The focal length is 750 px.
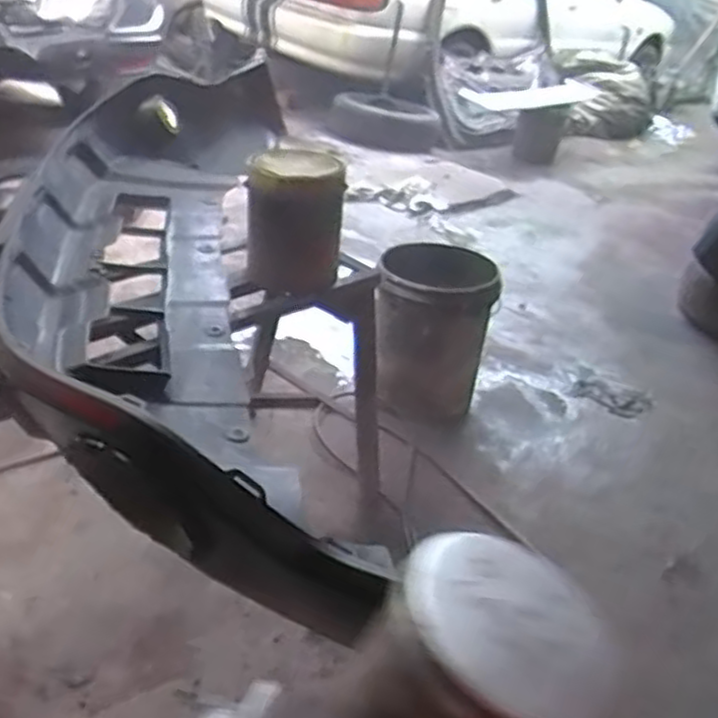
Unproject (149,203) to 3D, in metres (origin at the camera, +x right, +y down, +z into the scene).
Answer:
(-0.411, -0.305, 1.469)

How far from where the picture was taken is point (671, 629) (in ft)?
4.59

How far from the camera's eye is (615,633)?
1.38 metres

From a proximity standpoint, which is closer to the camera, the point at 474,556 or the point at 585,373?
the point at 474,556

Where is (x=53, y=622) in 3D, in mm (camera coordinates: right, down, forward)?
(-508, 438, 1246)

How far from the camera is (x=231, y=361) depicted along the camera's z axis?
105.6 centimetres

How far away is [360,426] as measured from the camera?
162.4 centimetres

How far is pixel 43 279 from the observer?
1.11 m

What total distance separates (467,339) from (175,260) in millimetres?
691

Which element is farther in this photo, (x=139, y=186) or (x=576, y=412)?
(x=576, y=412)

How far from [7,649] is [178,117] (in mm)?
1166

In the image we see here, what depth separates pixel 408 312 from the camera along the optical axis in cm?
168.1

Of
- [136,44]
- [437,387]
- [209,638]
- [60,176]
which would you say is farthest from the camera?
[136,44]

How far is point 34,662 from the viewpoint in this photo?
1.18m

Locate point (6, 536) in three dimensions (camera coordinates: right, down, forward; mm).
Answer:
(-646, 325, 1371)

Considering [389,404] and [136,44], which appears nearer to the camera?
[389,404]

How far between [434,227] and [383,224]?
0.20 m

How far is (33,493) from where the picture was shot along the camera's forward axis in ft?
4.83

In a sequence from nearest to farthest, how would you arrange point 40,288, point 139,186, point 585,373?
point 40,288 < point 139,186 < point 585,373

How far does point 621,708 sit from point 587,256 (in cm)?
193.1

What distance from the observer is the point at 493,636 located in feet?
0.76

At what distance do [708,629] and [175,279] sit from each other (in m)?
1.15

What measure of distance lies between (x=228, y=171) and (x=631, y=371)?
1201mm
